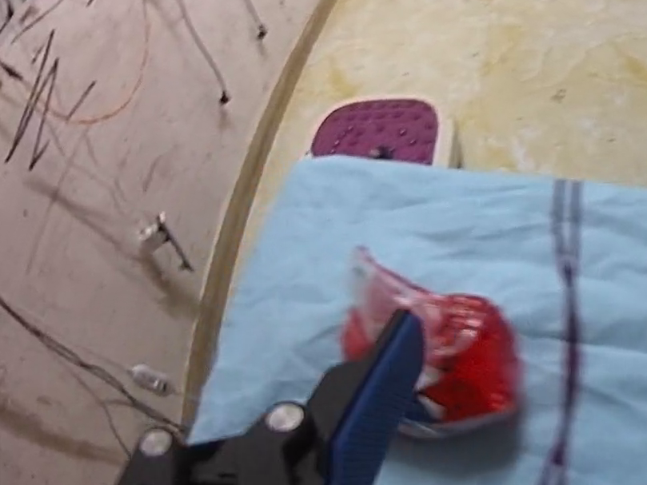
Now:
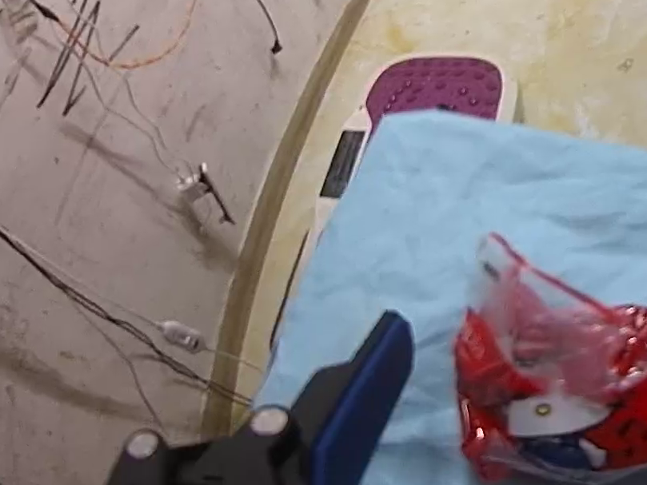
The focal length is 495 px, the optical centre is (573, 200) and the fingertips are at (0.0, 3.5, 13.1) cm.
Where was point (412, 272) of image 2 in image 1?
[315, 283]
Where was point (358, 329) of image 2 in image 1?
[276, 329]
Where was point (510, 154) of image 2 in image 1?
[389, 186]
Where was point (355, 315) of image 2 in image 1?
[273, 318]
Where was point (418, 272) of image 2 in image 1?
[319, 282]
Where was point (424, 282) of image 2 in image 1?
[323, 289]
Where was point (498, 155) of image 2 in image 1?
[380, 188]
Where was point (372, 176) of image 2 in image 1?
[286, 211]
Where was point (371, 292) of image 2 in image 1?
[284, 300]
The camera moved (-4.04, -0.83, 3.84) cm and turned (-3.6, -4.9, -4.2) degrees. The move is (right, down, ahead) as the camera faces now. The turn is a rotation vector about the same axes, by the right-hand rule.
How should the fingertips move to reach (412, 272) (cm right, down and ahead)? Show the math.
Match in image 1: (315, 283)
Lens distortion: too large to triangulate
Depth ~ 15.4 cm
Right of the camera ~ -5.3 cm
Down from the camera ~ 2.4 cm
From the fingertips = (right, down, depth) - fingertips = (-5.3, 2.4, 15.4) - (0.0, 3.5, 13.1) = (-5.3, -1.1, 2.3) cm
If I closed now, would that point be between the fingertips? no
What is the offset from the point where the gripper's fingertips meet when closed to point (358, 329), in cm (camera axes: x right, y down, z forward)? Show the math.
Match in image 1: (276, 329)
Lens distortion: too large to triangulate
Depth ~ 14.3 cm
Right of the camera ~ -6.8 cm
Down from the camera ~ 4.1 cm
From the fingertips = (right, down, depth) - fingertips = (-6.8, 4.1, 14.3) - (0.0, 3.5, 13.1) = (-6.8, 0.6, 1.2) cm
If I closed now, would that point be between the fingertips? no
